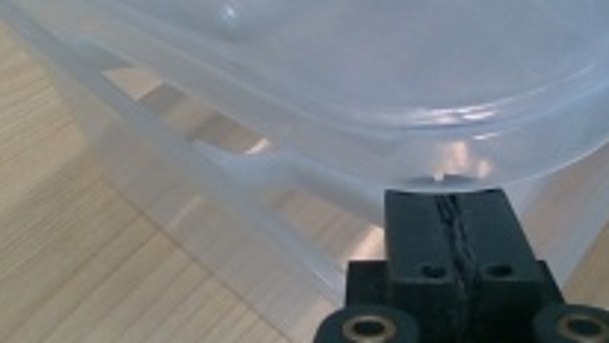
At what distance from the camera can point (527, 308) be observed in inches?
3.03

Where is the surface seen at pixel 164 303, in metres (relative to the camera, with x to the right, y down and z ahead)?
(-0.052, 0.049, 0.246)

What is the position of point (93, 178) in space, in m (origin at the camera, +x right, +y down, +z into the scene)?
(-0.085, 0.003, 0.273)

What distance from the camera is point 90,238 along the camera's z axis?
259 mm

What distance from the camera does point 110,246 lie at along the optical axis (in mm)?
258

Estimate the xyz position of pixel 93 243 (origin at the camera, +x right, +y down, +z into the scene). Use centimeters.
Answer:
(-8.1, 2.8, 25.8)

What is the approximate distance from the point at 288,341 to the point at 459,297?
0.168 meters

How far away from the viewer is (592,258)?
25.7 cm

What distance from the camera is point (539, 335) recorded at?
2.72 inches

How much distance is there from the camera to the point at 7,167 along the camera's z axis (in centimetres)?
27.5

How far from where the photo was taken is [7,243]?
258mm

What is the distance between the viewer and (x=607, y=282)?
25.1 centimetres

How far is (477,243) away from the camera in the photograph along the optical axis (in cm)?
8.6

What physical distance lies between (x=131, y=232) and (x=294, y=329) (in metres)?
0.077
